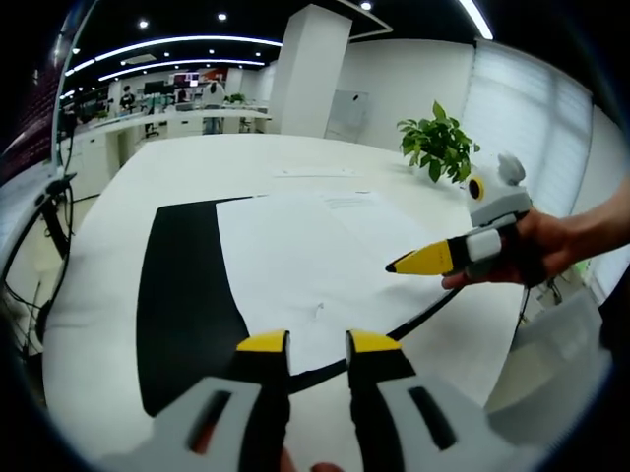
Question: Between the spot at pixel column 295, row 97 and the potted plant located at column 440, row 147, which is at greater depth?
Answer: the spot at pixel column 295, row 97

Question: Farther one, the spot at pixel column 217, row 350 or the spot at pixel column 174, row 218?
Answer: the spot at pixel column 174, row 218

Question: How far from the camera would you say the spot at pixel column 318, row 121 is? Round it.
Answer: about 275 cm

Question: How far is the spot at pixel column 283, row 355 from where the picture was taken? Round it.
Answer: about 9 cm

